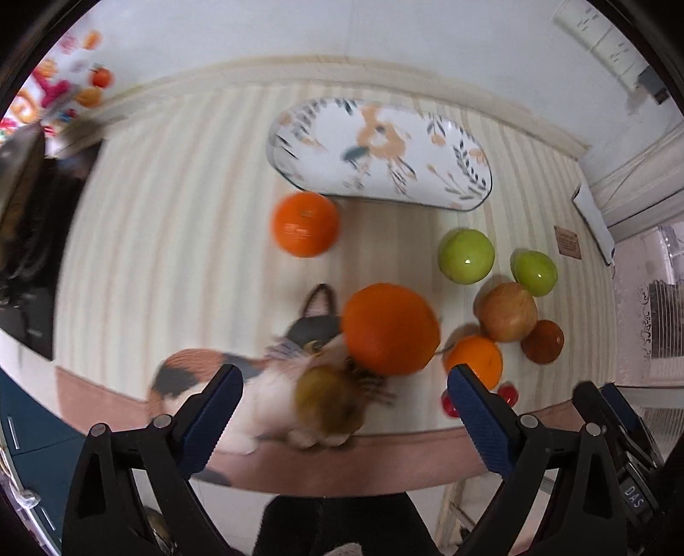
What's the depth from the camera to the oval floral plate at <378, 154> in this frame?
27.9 cm
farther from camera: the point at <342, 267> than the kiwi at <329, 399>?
yes
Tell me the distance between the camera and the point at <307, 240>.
22.2 cm
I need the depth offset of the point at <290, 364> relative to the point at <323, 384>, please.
3.6 cm
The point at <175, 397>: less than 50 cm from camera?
yes
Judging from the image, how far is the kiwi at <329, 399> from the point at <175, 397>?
16.6 cm
